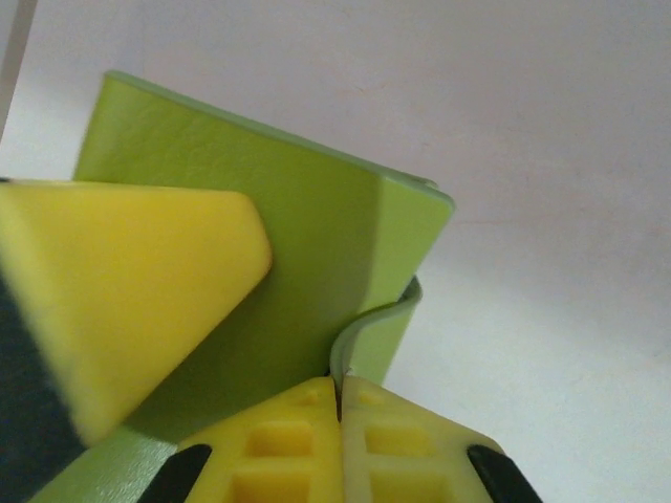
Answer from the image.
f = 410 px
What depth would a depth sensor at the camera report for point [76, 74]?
Roughly 0.36 metres
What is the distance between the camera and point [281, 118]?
Roughly 0.25 metres
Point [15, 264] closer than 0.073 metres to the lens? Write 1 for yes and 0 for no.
1
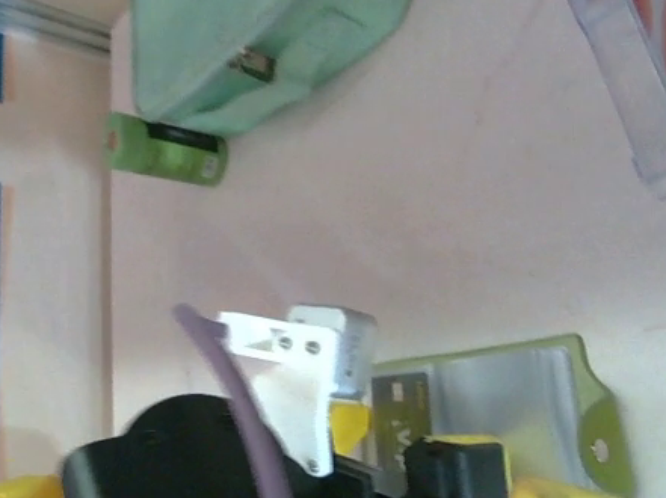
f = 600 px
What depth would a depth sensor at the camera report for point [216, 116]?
Roughly 0.49 metres
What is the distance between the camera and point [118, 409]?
Roughly 0.70 metres
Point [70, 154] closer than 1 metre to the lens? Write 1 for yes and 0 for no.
1
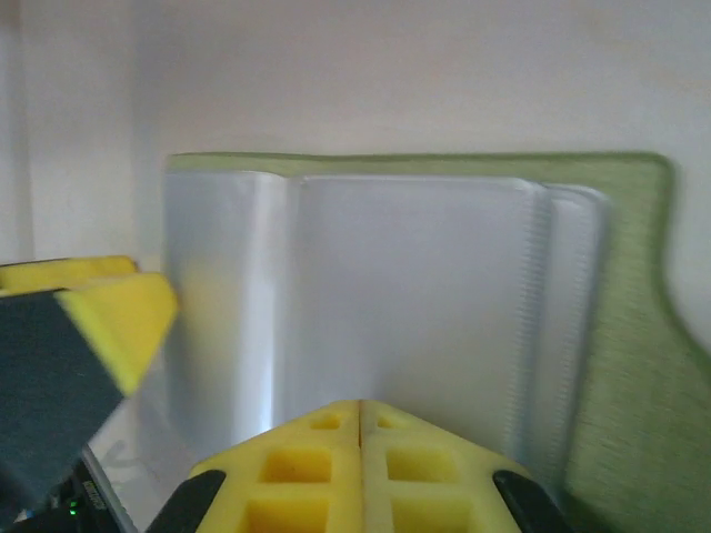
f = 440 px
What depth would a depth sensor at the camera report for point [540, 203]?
Roughly 0.07 metres
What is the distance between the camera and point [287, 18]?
Roughly 0.12 metres
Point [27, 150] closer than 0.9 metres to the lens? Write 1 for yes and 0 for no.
1
